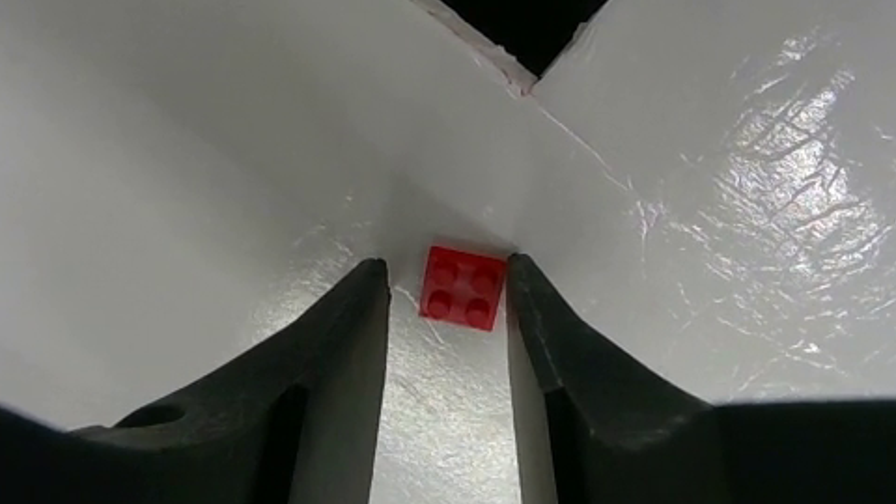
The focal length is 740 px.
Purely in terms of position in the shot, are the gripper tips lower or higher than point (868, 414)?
The gripper tips are higher in the shot.
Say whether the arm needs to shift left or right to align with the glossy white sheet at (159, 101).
The answer is left.
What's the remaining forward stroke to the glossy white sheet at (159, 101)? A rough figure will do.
I'd say 23 millimeters.
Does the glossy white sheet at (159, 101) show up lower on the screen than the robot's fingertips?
No.
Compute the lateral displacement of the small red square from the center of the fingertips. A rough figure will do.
Maybe 3 millimeters right.
